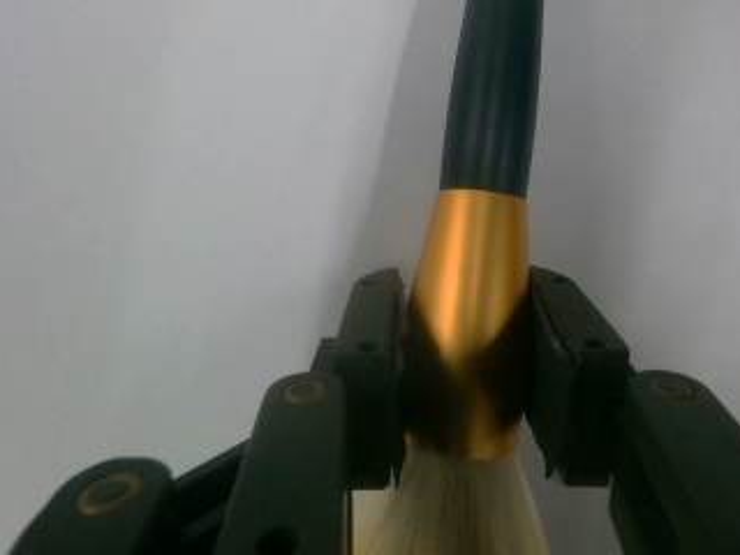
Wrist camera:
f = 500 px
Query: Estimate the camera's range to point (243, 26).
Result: 0.106 meters
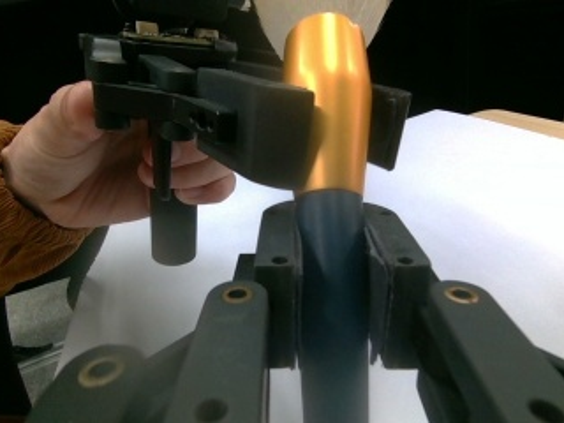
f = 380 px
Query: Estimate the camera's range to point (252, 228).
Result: 0.368 meters
